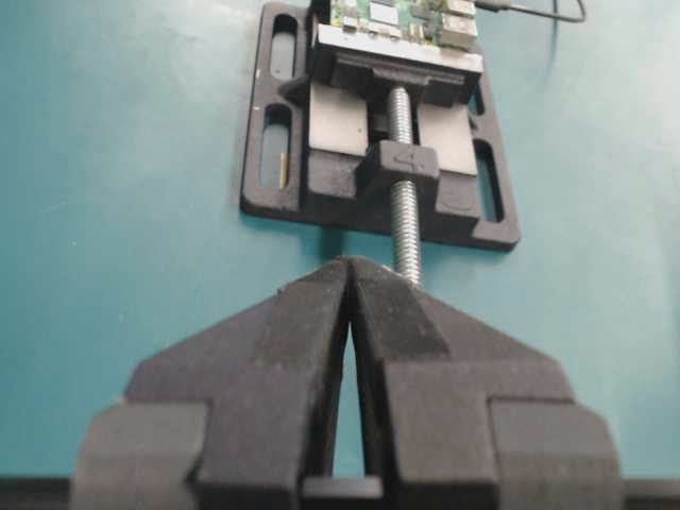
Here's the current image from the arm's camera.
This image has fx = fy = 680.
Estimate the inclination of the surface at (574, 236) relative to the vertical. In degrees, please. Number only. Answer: 90
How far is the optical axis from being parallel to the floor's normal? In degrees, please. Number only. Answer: 39
